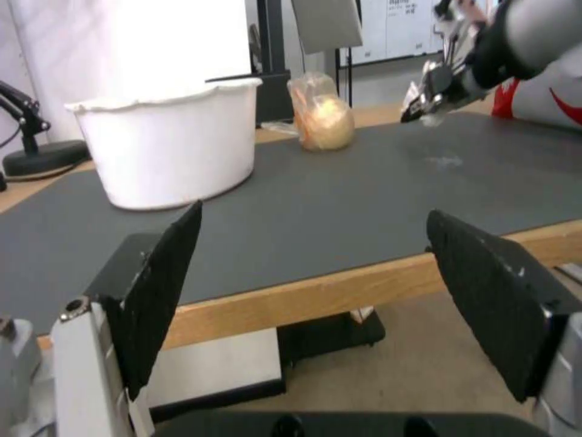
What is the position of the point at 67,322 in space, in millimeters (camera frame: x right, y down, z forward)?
(-56, 19, 73)

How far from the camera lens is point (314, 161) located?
448mm

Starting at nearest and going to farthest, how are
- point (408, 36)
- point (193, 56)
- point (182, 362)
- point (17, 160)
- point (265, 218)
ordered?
point (265, 218) → point (17, 160) → point (193, 56) → point (182, 362) → point (408, 36)

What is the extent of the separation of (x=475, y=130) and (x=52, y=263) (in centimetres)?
59.1

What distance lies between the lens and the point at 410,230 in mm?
260

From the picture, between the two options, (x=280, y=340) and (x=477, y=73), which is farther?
(x=280, y=340)

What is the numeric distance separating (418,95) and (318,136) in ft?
0.479

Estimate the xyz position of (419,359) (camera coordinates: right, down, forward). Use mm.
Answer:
(522, 429, 1198)

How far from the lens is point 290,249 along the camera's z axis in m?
0.254

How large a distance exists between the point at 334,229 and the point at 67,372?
0.229 metres

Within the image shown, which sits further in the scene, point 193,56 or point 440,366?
point 440,366

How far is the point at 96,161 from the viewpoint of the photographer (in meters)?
0.334

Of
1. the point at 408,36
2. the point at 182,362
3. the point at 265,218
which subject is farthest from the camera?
the point at 408,36

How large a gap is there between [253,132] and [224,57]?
1.517 ft

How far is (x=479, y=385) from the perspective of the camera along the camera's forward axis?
1092mm

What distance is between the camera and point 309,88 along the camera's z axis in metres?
0.458

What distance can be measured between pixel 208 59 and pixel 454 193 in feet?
2.199

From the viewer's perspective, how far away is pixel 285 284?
0.224 m

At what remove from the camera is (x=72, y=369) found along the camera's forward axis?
6.4 cm

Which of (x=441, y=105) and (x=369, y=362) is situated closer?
(x=441, y=105)

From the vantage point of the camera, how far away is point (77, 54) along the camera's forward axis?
2.389ft

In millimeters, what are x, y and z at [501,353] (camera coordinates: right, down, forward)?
(64, 31, 89)

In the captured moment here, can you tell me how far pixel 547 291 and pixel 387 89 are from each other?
11.191 feet
